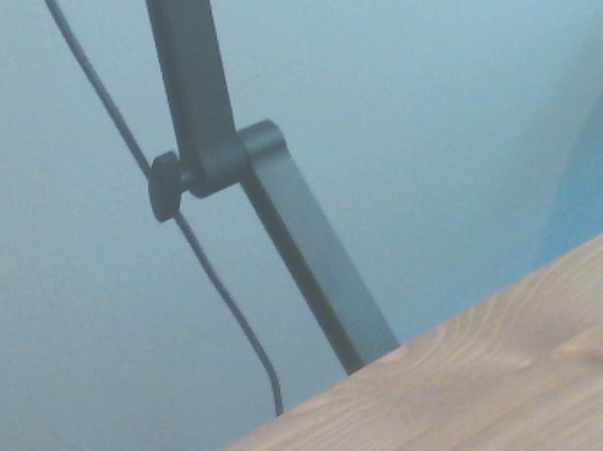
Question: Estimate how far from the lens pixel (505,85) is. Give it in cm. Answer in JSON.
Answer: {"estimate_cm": 93.4}

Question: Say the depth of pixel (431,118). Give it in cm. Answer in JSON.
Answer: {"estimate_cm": 89.8}

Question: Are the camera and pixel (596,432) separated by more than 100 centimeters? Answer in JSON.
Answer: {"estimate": false}

